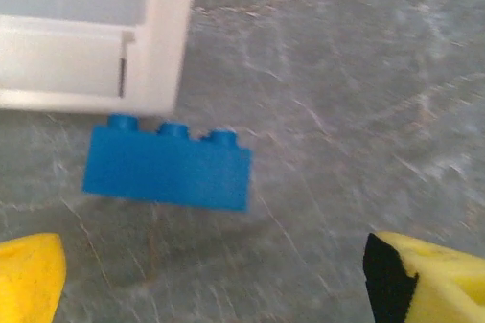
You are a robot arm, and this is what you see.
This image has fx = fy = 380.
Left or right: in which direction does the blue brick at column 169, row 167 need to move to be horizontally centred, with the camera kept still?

right

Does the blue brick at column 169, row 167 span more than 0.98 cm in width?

Yep

